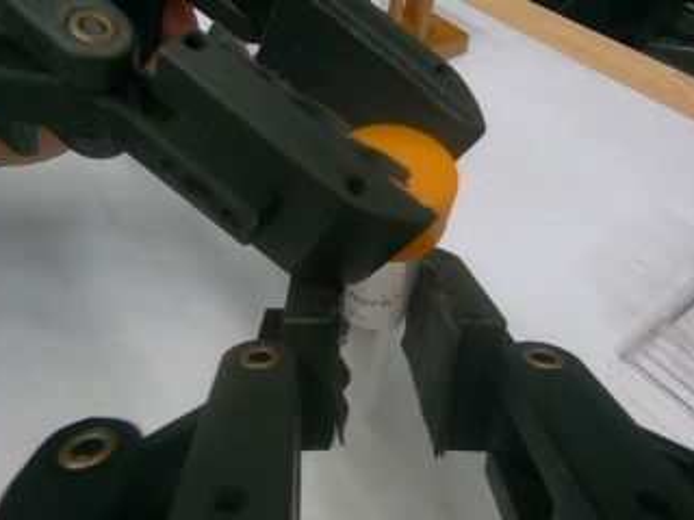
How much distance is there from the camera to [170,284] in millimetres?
238

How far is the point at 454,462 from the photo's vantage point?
0.193m

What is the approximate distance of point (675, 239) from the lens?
0.897ft

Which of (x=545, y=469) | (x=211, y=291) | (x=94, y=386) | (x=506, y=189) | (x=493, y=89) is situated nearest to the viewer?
(x=545, y=469)

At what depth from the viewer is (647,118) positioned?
343 mm

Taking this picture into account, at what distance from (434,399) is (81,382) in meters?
0.182

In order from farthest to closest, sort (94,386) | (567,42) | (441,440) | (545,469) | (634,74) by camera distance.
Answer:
1. (567,42)
2. (634,74)
3. (94,386)
4. (441,440)
5. (545,469)

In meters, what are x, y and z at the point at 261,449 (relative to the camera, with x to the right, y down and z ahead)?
(-0.010, 0.022, 0.054)

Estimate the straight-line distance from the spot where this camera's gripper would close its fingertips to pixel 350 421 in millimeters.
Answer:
108

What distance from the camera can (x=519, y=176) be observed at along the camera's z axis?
300mm

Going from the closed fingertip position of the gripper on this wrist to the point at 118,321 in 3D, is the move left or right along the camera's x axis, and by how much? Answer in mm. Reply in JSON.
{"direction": "left", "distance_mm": 115}

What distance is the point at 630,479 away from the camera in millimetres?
50

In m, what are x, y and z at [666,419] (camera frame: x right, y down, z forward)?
(0.138, 0.069, 0.209)

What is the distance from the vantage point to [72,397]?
19.9 cm

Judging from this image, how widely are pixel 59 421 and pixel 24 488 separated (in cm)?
17.2

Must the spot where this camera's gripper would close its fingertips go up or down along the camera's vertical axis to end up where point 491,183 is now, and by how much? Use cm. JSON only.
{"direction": "up", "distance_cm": 5.4}

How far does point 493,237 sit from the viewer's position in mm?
268

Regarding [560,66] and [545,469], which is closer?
[545,469]

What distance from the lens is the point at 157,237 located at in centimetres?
25.7

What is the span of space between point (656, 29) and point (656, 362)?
172.5 cm

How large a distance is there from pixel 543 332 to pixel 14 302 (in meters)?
0.261

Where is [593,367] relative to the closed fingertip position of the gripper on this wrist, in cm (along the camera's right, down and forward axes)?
(11.0, 4.3, 10.9)

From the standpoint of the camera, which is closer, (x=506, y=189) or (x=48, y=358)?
(x=48, y=358)

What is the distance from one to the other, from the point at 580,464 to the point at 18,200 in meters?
0.312

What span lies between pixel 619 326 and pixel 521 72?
22.5 centimetres

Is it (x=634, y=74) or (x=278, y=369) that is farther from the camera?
(x=634, y=74)

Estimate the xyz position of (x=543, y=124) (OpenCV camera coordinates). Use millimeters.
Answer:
(136, -94, 333)
